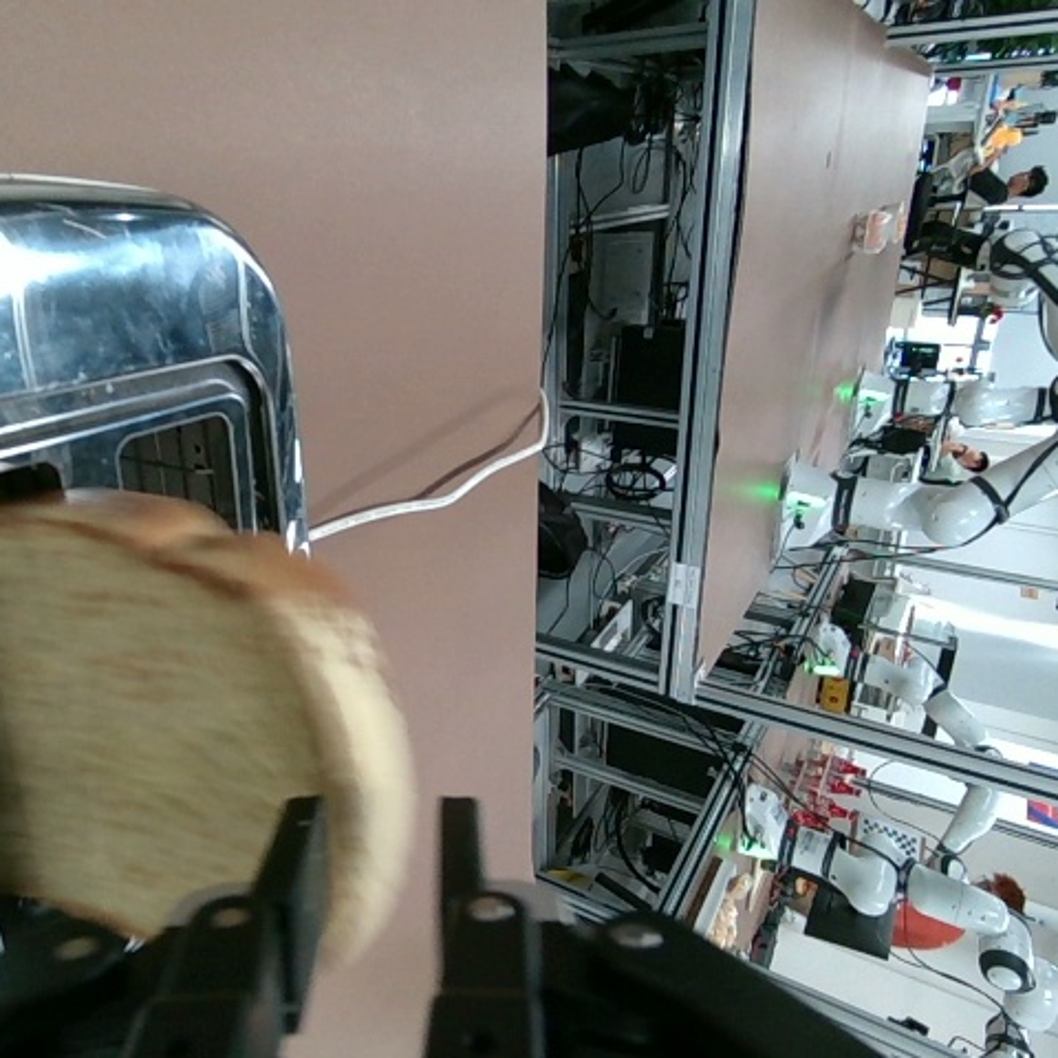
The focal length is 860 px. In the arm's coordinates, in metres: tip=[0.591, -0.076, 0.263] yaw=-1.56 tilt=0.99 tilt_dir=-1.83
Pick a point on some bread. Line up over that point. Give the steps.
Bread: at (128, 706)
Where the gripper would land: (383, 842)
Gap right in the picture ~ -0.014 m
Gap up in the picture ~ 0.020 m
Picture right, in the arm's axes = (cos(yaw), sin(yaw)) = (cos(-1.56), sin(-1.56)) = (0.011, -1.000)
Picture up, in the arm's axes = (-sin(yaw), cos(yaw)) = (1.000, 0.011)
Move = gap right * picture right + gap up * picture up = -0.014 * (0.011, -1.000) + 0.020 * (1.000, 0.011) = (0.020, 0.014) m
Goal = tip + move = (0.591, -0.076) + (0.020, 0.014) = (0.611, -0.062) m
Distance to move = sqrt(0.020**2 + 0.014**2) = 0.024 m
Lined up before moving (within 0.02 m)? 0.024 >= 0.02, so no
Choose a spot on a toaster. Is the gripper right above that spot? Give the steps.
Toaster: at (62, 289)
Where the gripper would land: (383, 842)
Gap right in the picture ~ 0.006 m (measured parallel to the ground, though from here the point appears left of the landing spot)
Gap up in the picture ~ 0.101 m
Picture right, in the arm's axes = (cos(yaw), sin(yaw)) = (cos(-1.56), sin(-1.56)) = (0.011, -1.000)
Picture up, in the arm's axes = (-sin(yaw), cos(yaw)) = (1.000, 0.011)
Move = gap right * picture right + gap up * picture up = 0.006 * (0.011, -1.000) + 0.101 * (1.000, 0.011) = (0.101, -0.005) m
Goal = tip + move = (0.591, -0.076) + (0.101, -0.005) = (0.692, -0.081) m
Distance to move = sqrt(0.101**2 + (-0.005)**2) = 0.101 m
Lined up (within 0.02 m)? 0.101 >= 0.02, so no
